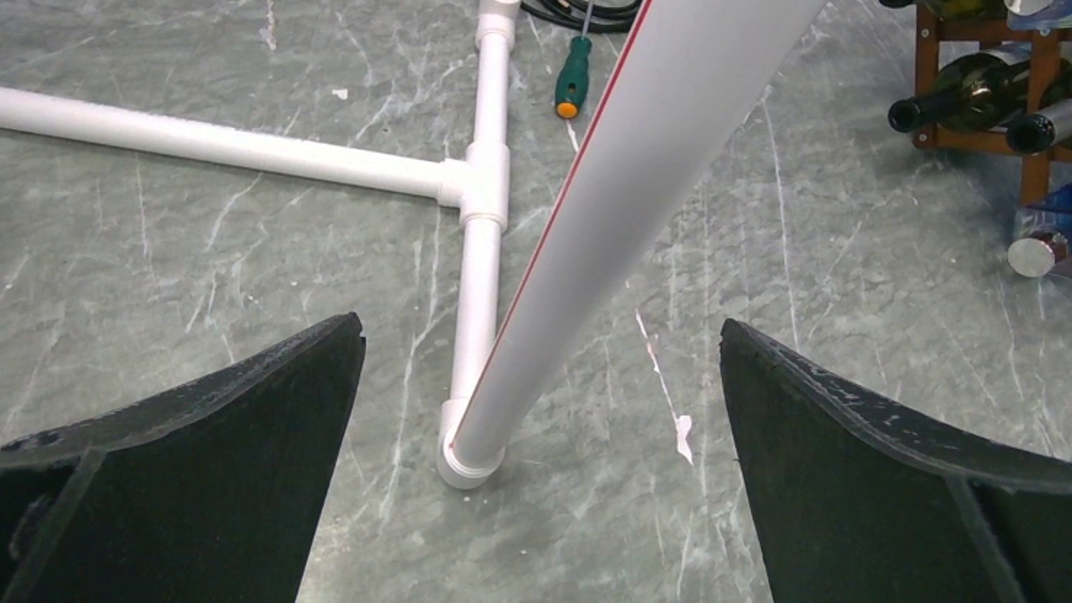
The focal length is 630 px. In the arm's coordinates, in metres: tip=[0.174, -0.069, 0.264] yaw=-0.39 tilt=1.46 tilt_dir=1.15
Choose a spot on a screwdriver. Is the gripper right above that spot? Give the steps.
Screwdriver: pixel (573, 79)
Going straight down, the gripper lands at: (428, 516)
Error right in the picture ≈ 0.075 m
Error up in the picture ≈ 0.347 m
Picture right, in the arm's axes = (cos(yaw), sin(yaw)) = (cos(-0.39), sin(-0.39)) = (0.925, -0.380)
Picture up, in the arm's axes = (-sin(yaw), cos(yaw)) = (0.380, 0.925)
Move = error right * picture right + error up * picture up = 0.075 * (0.925, -0.380) + 0.347 * (0.380, 0.925) = (0.201, 0.292) m
Goal = tip + move = (0.174, -0.069) + (0.201, 0.292) = (0.375, 0.223) m
Length of the move = sqrt(0.201^2 + 0.292^2) = 0.354 m
Lined up (within 0.02 m)? 0.354 >= 0.02, so no
